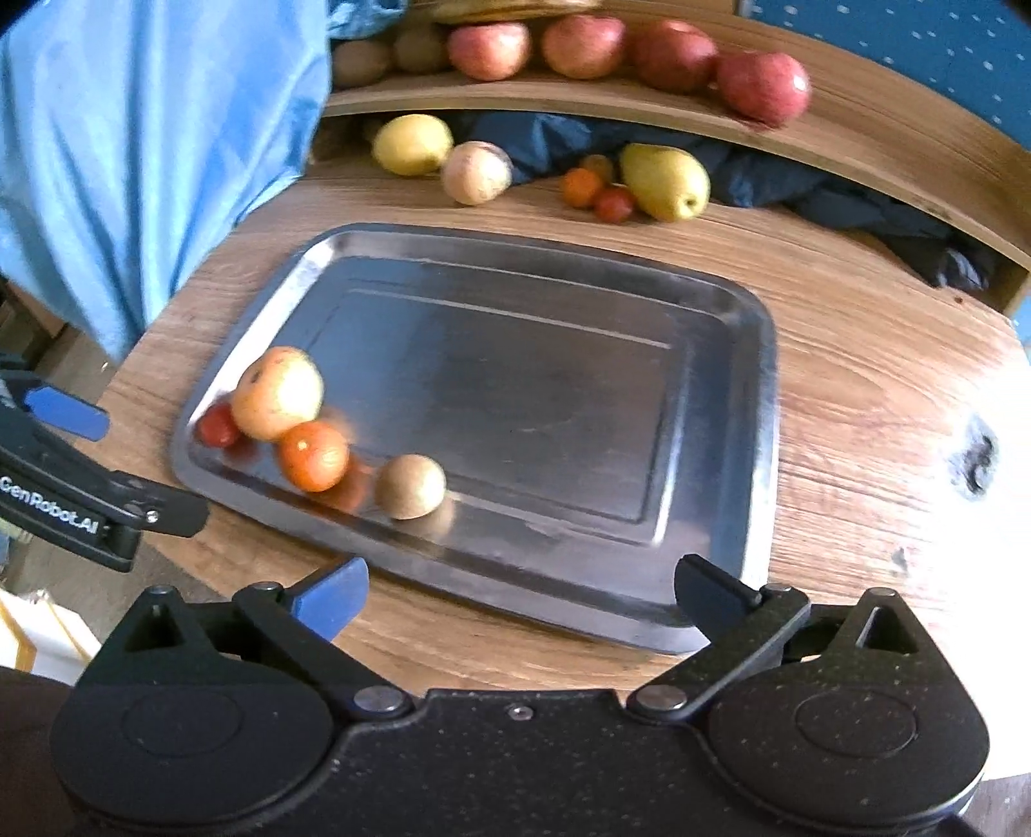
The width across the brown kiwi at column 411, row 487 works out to 3.1 centimeters.
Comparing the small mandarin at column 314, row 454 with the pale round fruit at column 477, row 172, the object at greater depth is the pale round fruit.
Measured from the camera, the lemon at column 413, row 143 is 31.3 centimeters away.
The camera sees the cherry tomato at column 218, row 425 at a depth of 21.8 centimeters.
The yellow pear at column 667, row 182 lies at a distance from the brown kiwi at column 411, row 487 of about 24.1 centimeters.
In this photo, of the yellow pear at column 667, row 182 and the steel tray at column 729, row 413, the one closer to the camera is the steel tray.
